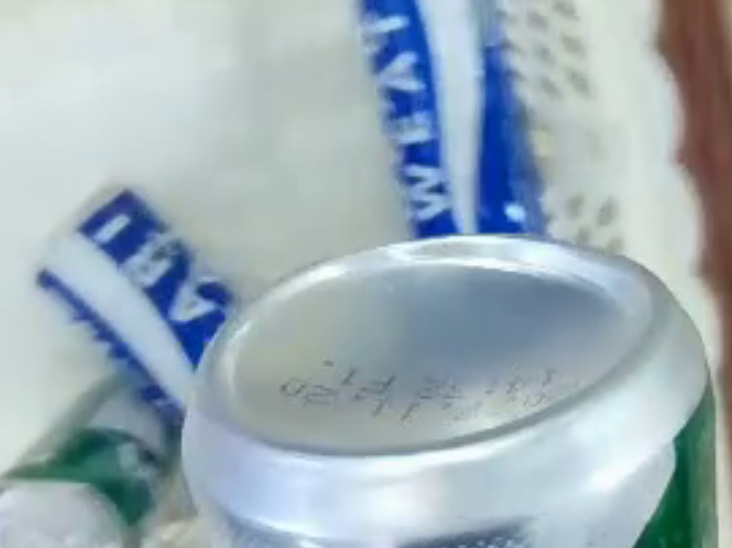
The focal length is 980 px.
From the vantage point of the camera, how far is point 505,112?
35.6cm

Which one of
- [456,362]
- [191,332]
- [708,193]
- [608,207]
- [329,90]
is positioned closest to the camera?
[456,362]

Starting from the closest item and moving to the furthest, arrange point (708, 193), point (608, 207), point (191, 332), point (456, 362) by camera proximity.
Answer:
1. point (456, 362)
2. point (708, 193)
3. point (608, 207)
4. point (191, 332)

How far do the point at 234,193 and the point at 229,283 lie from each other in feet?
0.121

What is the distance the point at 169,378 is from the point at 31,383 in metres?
0.089

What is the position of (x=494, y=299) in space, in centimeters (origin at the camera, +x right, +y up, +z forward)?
(1.3, -0.3, 10.0)

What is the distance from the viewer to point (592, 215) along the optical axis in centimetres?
31.8

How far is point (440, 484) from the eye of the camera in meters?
0.081

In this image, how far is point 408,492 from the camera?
81mm

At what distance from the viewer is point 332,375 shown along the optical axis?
94mm

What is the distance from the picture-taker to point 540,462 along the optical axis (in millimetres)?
80

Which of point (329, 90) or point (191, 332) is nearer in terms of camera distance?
point (191, 332)

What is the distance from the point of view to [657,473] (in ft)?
0.275

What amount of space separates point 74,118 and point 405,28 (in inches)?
5.71

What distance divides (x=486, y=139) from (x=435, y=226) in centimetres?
3.8

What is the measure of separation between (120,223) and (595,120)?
178 millimetres

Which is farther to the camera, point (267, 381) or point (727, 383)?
point (727, 383)

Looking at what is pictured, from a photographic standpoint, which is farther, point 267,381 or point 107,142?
point 107,142

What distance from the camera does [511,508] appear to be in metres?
0.080

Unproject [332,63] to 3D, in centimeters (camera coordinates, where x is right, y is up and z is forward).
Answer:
(-1.5, 8.5, 39.5)

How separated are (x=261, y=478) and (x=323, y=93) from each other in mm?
322

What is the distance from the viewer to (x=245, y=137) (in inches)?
15.68

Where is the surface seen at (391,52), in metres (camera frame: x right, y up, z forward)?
(0.009, 0.081, 0.355)
